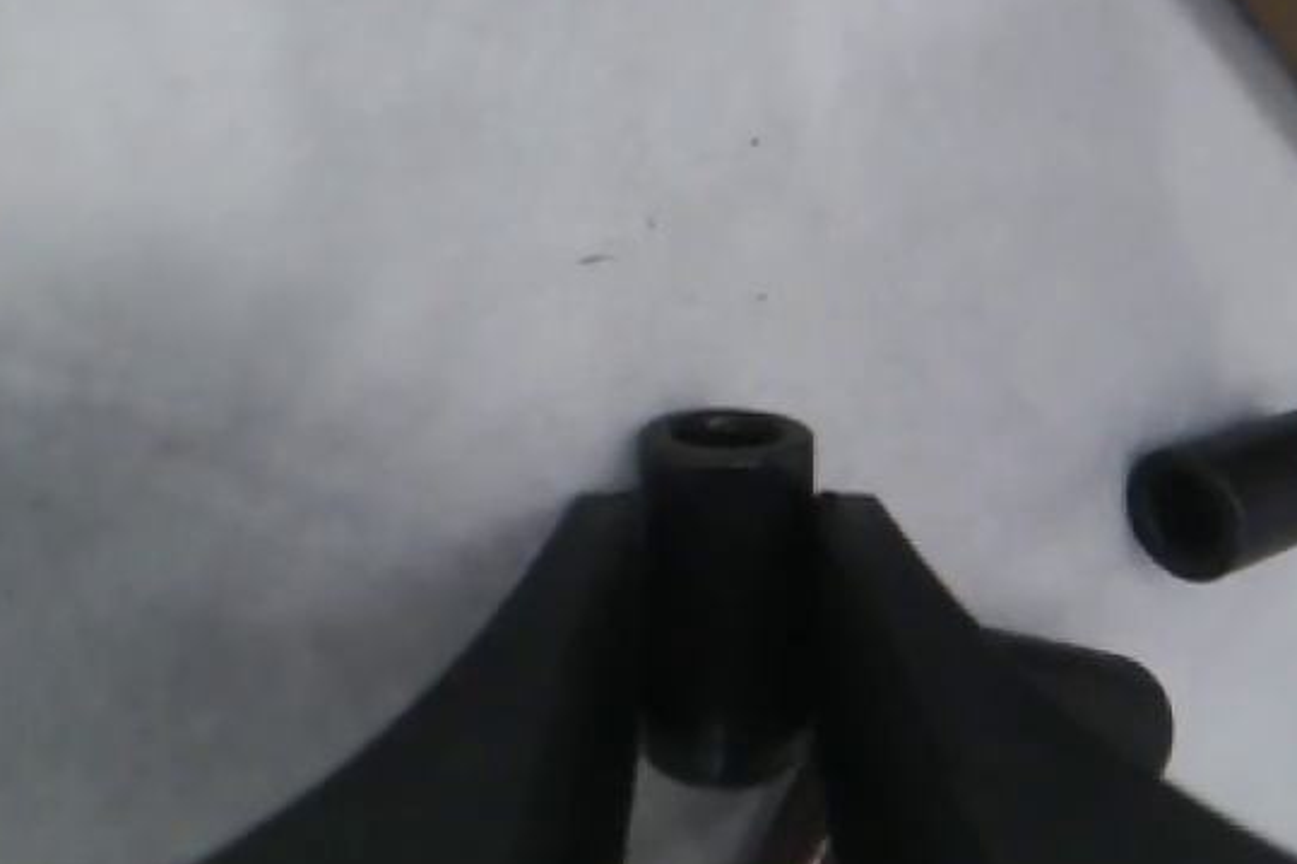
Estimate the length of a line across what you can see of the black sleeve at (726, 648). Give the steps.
True span ~ 3.5 cm
Edges: (726, 410), (726, 788)
Span in pixels = 788 - 410 = 378 px
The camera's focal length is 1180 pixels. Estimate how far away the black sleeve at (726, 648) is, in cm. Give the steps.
Distance from the camera = focal length * true span / span in pixels = 1180 * 3.5 / 378 = 10.9 cm
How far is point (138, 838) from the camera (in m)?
0.104
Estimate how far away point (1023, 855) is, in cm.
6.1
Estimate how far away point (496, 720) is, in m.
0.077
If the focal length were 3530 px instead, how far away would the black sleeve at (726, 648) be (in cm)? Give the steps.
Distance from the camera = focal length * true span / span in pixels = 3530 * 3.5 / 378 = 32.7 cm
